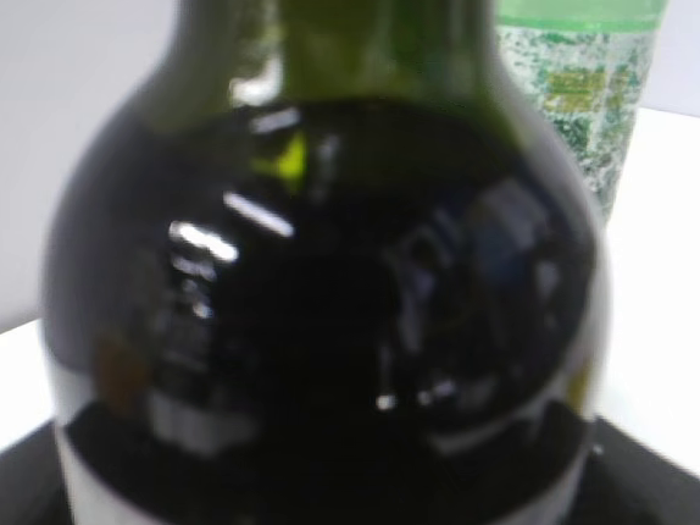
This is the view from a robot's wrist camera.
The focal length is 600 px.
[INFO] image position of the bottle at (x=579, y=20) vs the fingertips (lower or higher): higher
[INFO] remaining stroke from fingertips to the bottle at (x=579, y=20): 6.2 cm
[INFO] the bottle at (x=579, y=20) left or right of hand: right
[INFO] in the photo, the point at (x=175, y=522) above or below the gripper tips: below
